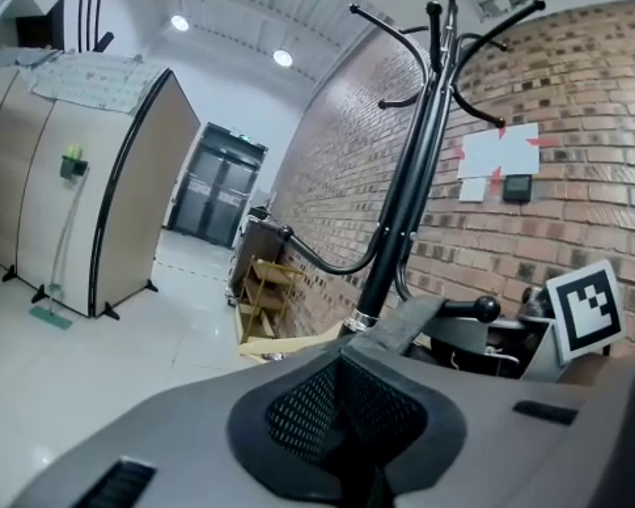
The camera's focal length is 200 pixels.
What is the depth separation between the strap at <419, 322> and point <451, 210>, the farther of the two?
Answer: That's about 0.455 meters.
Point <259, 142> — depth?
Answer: Around 4.109 meters.
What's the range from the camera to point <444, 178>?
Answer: That's 0.648 meters.
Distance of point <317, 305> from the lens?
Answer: 1.210 meters, roughly.
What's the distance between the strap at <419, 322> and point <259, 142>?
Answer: 4.951 meters or so.
